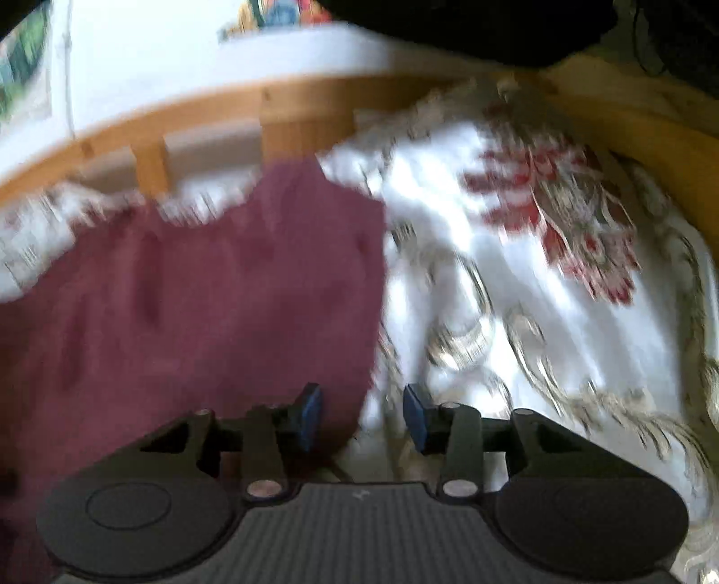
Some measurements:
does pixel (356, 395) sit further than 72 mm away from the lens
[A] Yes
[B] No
A

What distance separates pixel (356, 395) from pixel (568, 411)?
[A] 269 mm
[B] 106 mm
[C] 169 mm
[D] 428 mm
B

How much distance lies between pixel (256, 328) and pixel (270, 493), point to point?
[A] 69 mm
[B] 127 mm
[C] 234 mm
B

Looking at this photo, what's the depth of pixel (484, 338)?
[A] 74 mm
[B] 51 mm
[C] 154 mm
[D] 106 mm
C

